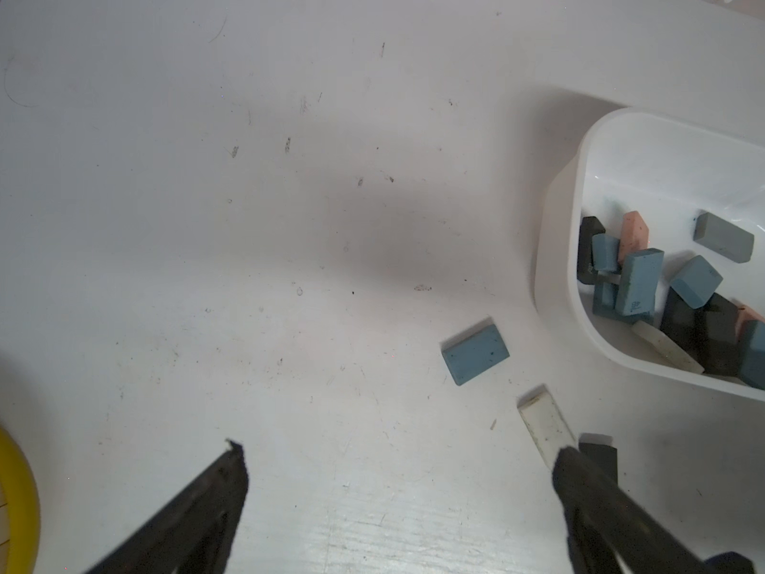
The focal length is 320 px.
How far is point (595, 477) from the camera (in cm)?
7.8
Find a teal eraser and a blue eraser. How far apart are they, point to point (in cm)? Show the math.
Teal eraser: at (695, 281), depth ≈ 24.9 cm
Blue eraser: at (472, 355), depth ≈ 23.3 cm
Gap across the image ≈ 18.4 cm
Depth gap = 24.9 - 23.3 = 1.6 cm
Distance = √(gap across the image² + depth gap²) = √(18.4² + 1.6²) = 18.5 cm
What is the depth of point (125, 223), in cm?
23.2
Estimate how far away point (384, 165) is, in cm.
26.1
